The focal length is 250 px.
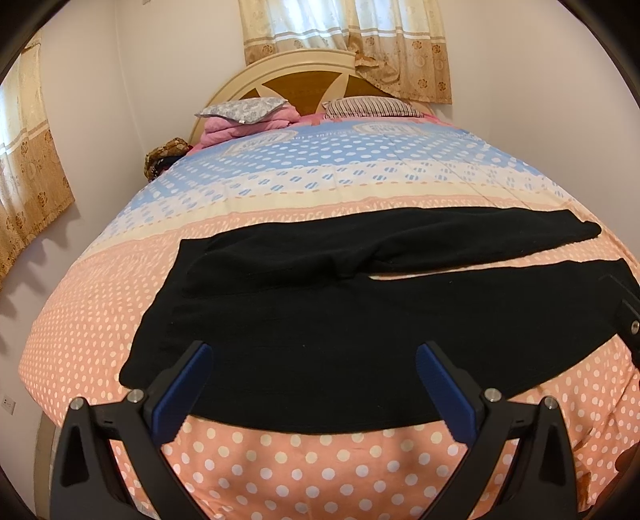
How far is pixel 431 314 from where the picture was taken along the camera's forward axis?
214 millimetres

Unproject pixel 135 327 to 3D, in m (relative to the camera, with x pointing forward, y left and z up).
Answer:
(0.257, 0.232, -0.070)

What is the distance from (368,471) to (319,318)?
151mm

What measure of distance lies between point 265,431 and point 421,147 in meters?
0.823

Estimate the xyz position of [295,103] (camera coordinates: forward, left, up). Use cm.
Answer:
(143.5, 11.9, 121.6)

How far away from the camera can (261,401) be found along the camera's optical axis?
0.183 meters

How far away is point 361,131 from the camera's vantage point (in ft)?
2.940

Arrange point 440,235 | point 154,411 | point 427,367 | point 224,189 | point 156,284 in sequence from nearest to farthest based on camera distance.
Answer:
point 154,411
point 427,367
point 440,235
point 156,284
point 224,189

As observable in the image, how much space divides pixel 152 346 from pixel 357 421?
0.233 meters

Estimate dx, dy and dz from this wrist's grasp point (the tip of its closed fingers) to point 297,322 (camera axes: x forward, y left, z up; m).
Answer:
(0.111, 0.014, -0.013)

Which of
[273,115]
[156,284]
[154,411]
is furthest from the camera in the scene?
[273,115]

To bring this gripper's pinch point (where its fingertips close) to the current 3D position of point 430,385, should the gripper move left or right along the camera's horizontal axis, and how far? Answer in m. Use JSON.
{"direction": "right", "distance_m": 0.051}

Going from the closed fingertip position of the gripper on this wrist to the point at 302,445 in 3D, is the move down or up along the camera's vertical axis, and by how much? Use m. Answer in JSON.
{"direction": "down", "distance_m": 0.095}

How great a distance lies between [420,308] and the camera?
0.222 meters

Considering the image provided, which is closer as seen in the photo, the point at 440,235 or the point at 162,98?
the point at 440,235

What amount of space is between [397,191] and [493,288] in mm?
276

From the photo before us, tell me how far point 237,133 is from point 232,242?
1170 millimetres

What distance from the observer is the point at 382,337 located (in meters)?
0.212

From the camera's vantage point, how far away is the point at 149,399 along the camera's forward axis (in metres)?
0.061

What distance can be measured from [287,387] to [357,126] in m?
1.158

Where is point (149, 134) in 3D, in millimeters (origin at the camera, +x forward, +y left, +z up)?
(1464, 1357, 1168)

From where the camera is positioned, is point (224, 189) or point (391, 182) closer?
point (391, 182)

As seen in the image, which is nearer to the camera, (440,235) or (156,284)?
(440,235)

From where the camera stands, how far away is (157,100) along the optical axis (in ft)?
4.268

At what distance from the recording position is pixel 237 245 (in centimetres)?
32.6

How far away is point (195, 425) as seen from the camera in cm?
16.9

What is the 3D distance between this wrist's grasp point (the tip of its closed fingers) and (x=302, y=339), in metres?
0.098
